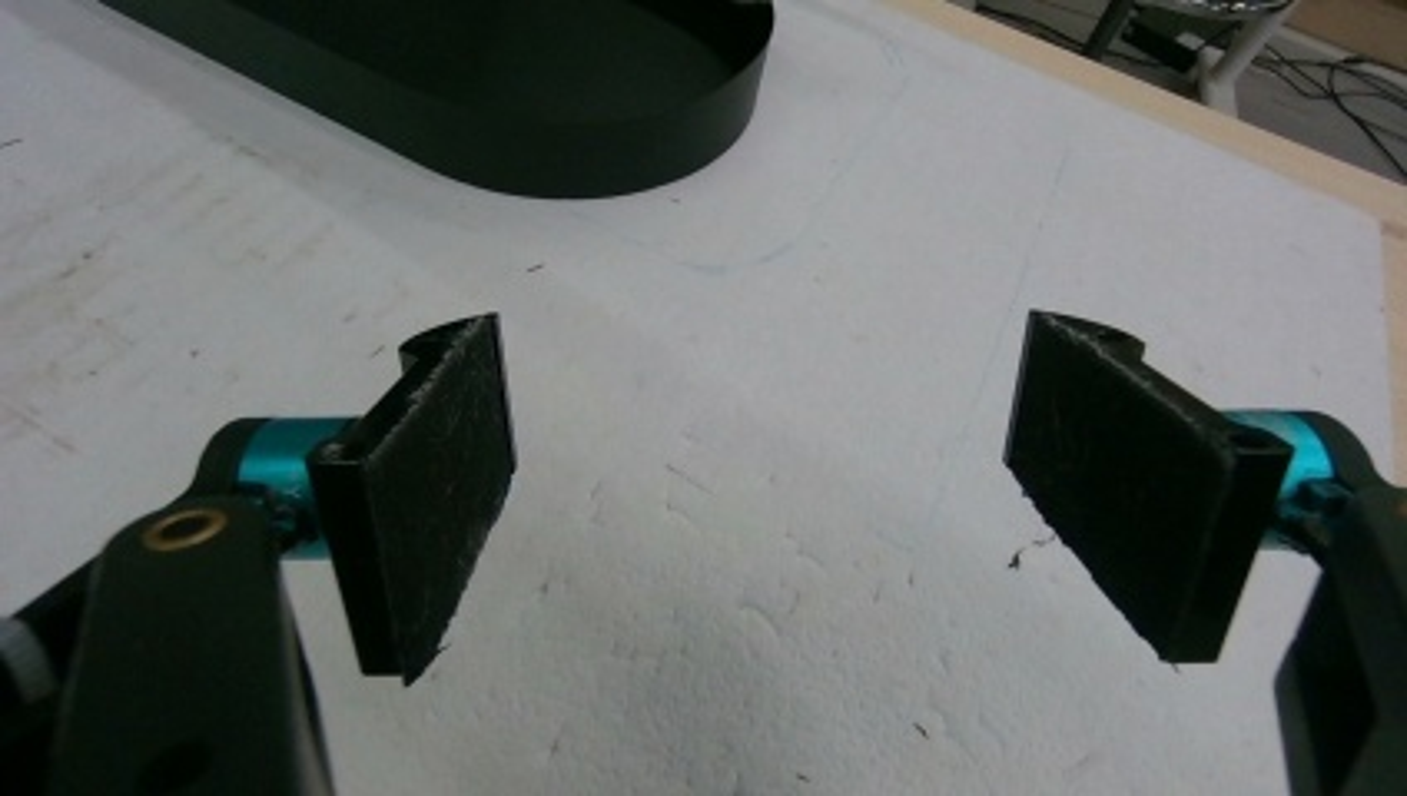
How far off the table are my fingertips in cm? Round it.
7 centimeters
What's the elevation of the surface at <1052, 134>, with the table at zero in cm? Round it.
0 centimeters
